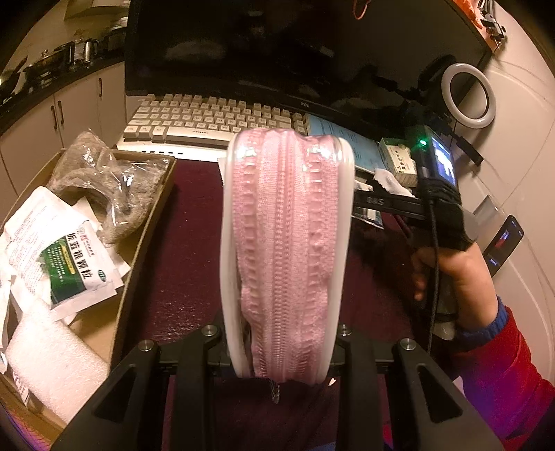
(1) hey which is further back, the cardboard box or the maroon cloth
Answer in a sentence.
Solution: In this photo, of the cardboard box and the maroon cloth, the more distant one is the maroon cloth.
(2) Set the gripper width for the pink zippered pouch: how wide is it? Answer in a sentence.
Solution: The pink zippered pouch is roughly 0.035 m across.
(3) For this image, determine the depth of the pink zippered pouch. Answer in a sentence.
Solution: From where the picture was taken, the pink zippered pouch is about 0.054 m away.
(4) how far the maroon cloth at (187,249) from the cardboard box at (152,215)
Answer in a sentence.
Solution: Going straight from the maroon cloth to the cardboard box covers 0.048 m.
